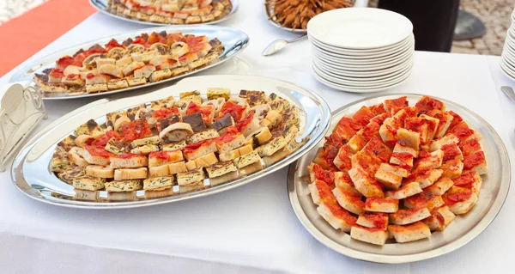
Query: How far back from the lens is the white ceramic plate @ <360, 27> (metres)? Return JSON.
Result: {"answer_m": 1.51}
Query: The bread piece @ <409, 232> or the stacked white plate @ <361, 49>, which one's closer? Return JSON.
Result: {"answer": "bread piece"}
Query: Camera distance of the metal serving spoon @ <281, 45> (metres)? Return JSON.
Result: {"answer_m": 1.63}
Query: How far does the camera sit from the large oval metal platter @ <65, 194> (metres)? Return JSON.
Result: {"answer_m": 1.21}
